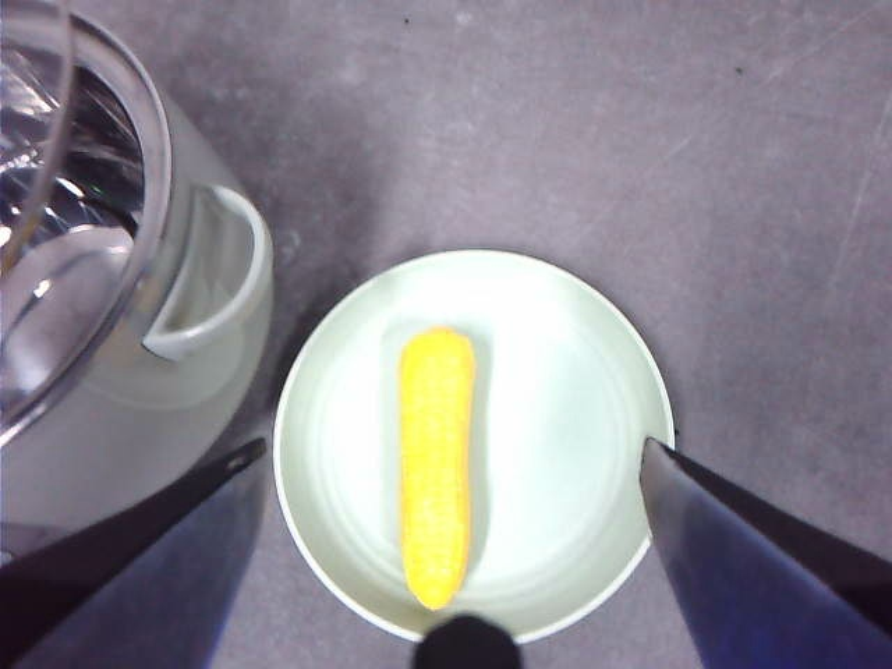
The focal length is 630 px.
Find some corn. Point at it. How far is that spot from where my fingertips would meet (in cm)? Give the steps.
Where the fingertips would meet: pixel (456, 453), depth ~ 13.4 cm
Corn: pixel (438, 356), depth ~ 31.8 cm
Ahead = object depth - fingertip depth = 31.8 - 13.4 = 18.4 cm
Right of the fingertips ~ -0.9 cm
Down from the fingertips ~ -1.4 cm
Distance = sqrt(ahead**2 + right**2 + down**2) = sqrt(18.4**2 + (-0.9)**2 + (-1.4)**2) = 18.5 cm
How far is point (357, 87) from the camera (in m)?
0.433
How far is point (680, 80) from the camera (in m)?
0.416
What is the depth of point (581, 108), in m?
0.414
